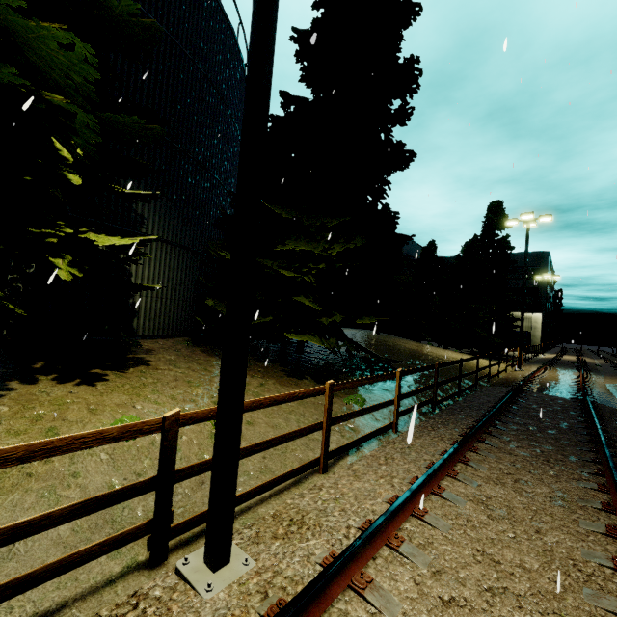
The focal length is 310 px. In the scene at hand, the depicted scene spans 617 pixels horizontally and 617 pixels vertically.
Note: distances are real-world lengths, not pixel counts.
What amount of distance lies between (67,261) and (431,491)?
257 inches

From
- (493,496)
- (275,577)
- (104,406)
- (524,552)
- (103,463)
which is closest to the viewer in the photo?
(275,577)

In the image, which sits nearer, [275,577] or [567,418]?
[275,577]

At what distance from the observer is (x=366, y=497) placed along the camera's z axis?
13.1ft

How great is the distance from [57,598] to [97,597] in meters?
0.30

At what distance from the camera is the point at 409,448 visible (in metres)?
5.79

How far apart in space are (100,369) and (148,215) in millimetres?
5019

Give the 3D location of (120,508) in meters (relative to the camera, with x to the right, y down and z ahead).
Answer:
(-2.15, 2.29, 3.53)

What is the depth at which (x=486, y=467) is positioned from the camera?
5.20m

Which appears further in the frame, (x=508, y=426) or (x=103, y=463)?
(x=508, y=426)

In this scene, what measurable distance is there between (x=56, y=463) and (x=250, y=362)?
5.92 m

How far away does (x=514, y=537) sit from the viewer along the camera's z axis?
3.47 m

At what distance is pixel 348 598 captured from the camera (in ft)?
8.29

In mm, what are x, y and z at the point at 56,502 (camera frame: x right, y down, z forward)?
(-2651, 2043, 3244)

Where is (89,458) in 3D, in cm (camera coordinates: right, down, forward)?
(-268, 183, 377)

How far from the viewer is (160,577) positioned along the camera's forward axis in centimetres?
271

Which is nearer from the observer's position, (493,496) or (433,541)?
(433,541)

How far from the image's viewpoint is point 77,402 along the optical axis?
4668 millimetres

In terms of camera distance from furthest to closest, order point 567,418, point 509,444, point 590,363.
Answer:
1. point 590,363
2. point 567,418
3. point 509,444

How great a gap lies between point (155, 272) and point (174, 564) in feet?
27.0

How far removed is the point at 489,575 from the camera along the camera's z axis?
2.90m

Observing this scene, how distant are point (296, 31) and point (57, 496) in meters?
13.3

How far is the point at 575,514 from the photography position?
4.01 meters
